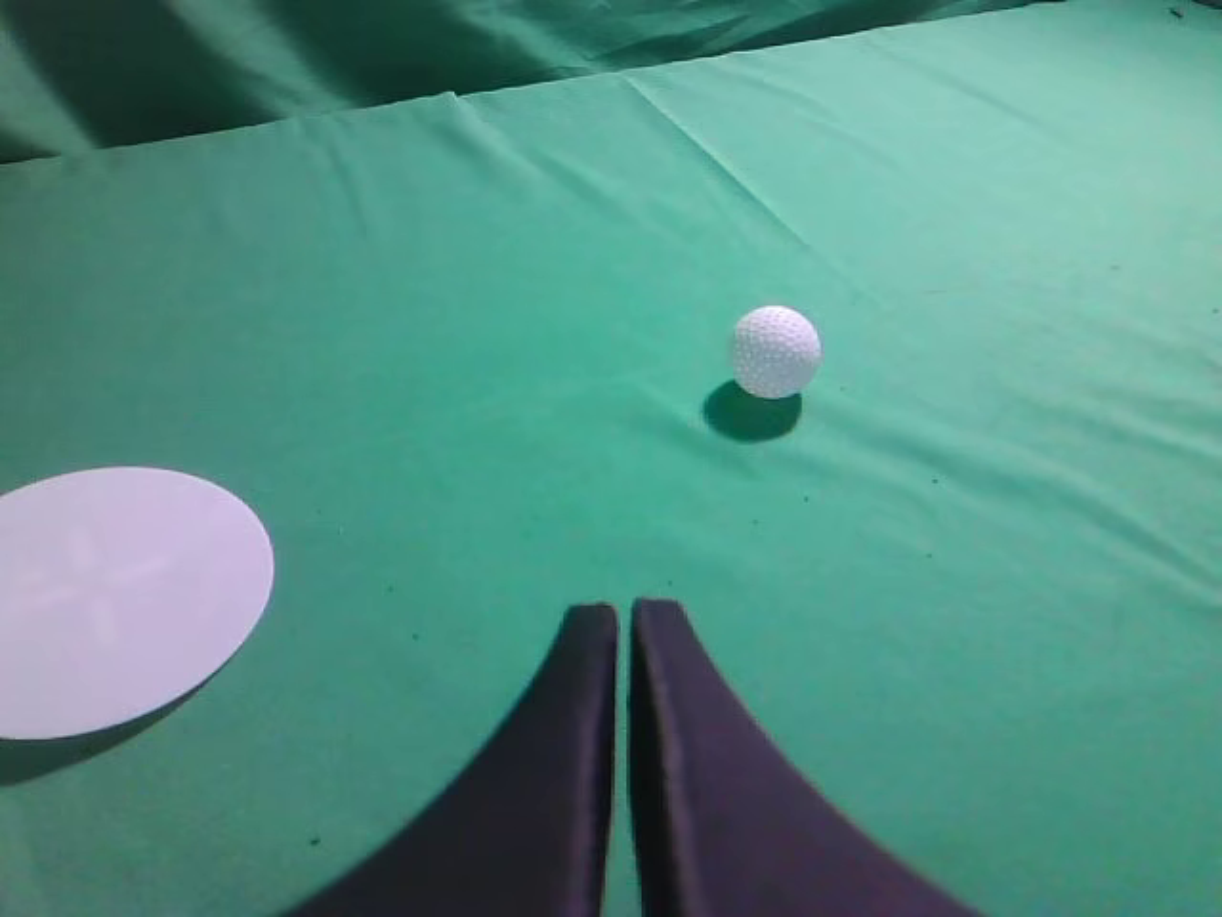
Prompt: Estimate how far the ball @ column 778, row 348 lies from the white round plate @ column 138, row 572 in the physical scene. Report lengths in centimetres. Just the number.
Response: 25.9

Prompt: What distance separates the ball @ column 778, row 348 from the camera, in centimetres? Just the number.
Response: 39.4

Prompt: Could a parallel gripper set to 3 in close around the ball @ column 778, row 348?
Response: Yes

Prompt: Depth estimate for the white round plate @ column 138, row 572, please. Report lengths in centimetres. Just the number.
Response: 33.9

